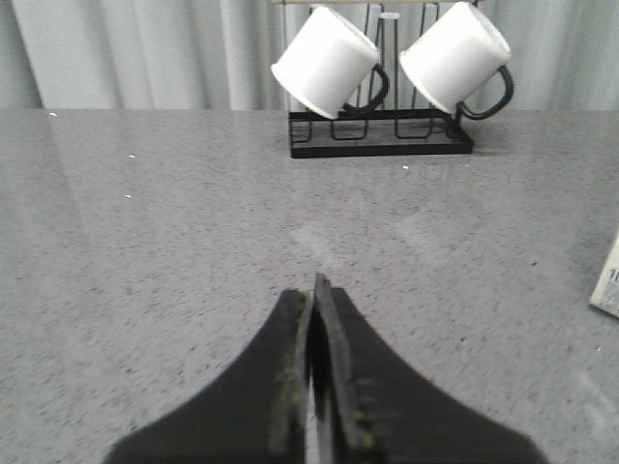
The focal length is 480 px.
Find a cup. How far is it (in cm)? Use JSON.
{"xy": [330, 57], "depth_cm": 48.4}
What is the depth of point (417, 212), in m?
0.467
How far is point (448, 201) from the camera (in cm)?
48.7
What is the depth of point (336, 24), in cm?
47.5
